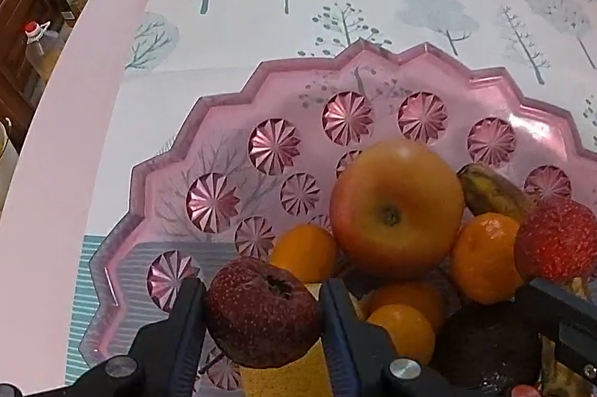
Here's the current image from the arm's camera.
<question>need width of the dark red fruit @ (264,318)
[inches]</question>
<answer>Around 1.3 inches</answer>
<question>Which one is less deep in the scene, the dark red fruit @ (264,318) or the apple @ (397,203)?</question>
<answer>The dark red fruit</answer>
